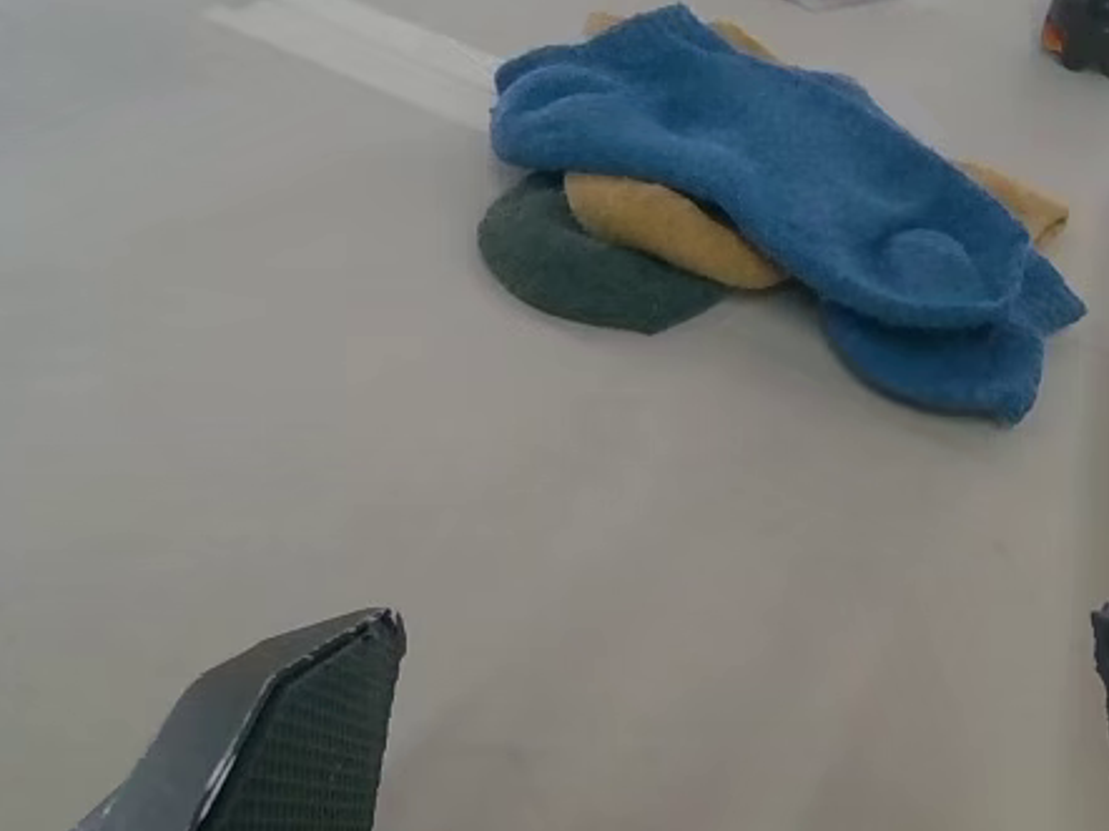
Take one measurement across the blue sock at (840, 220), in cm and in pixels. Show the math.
Real size ≈ 17.7 cm
Opposite edges: (558, 48), (1037, 341)
Size in the image = √((1037 − 558)² + (341 − 48)²) = 562 px
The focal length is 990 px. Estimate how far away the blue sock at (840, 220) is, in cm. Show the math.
Distance = focal length × real size / size in the image = 990 × 17.7 / 562 = 31.2 cm
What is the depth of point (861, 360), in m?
0.269
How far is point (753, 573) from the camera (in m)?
0.215
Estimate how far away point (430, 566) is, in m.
0.198
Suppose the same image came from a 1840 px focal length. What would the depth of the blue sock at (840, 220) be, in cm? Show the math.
Distance = focal length × real size / size in the image = 1840 × 17.7 / 562 = 58.0 cm
